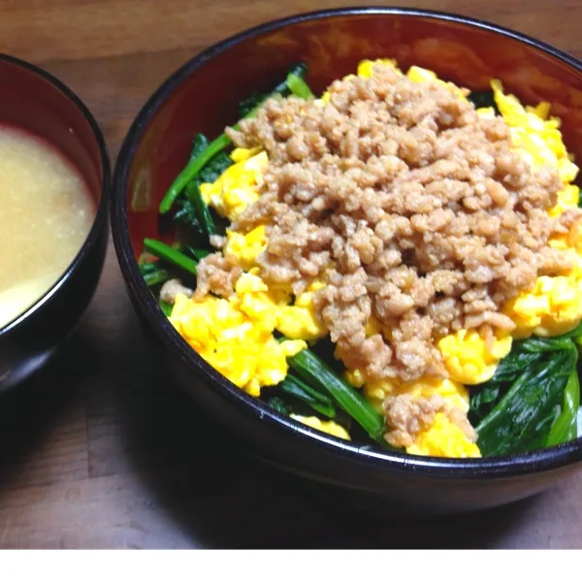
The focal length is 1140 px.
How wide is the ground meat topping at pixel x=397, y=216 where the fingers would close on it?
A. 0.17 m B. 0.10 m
B
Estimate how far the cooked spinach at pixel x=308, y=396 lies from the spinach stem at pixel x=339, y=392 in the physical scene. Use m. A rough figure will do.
0.01 m
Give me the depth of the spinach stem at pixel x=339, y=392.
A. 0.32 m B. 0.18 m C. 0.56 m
A
